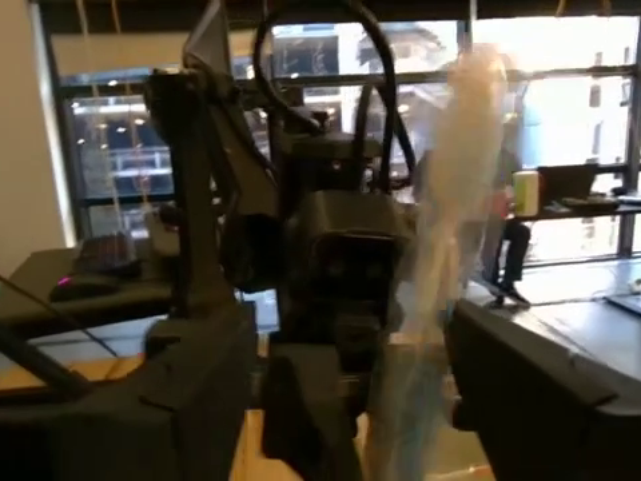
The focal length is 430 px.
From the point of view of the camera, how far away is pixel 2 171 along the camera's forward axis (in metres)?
3.100

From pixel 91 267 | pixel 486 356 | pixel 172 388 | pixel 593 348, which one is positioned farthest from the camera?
pixel 593 348

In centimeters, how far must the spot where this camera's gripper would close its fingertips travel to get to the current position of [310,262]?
9.3

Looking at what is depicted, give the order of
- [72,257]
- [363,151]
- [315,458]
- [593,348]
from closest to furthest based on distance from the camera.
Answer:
[315,458], [363,151], [72,257], [593,348]

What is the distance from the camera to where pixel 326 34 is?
3279 millimetres

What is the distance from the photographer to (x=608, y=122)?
3.499 metres

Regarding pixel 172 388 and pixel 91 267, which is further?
pixel 91 267

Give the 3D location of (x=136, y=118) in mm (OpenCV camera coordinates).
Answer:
(-1398, -930, 3259)

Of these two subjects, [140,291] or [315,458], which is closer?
[315,458]

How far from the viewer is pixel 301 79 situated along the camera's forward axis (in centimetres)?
334.4

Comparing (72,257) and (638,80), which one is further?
(638,80)

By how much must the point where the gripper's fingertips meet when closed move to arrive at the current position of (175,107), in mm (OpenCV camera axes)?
(-153, -150, 316)

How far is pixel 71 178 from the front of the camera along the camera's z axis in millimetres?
3346

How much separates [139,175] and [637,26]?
4063 millimetres

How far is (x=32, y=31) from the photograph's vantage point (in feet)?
9.632

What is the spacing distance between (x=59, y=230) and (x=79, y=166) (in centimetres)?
51.9

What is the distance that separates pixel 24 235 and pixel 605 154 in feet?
15.220

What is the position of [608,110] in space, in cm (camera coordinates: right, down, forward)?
(232.5, -105.3, 348.1)

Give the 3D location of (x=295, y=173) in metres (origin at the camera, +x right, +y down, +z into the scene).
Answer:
(-0.014, -0.039, 0.249)

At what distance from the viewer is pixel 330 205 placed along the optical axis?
0.690 feet

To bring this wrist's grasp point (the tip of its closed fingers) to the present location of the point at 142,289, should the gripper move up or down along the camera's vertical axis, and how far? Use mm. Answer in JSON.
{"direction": "down", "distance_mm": 81}

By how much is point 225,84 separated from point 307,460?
359mm

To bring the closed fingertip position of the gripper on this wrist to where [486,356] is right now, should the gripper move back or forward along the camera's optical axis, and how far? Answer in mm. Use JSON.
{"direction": "back", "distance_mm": 25}

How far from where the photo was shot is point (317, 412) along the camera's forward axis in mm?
162

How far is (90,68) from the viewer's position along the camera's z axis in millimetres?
3162

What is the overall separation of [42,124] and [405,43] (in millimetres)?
2744

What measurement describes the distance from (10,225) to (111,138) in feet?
3.239
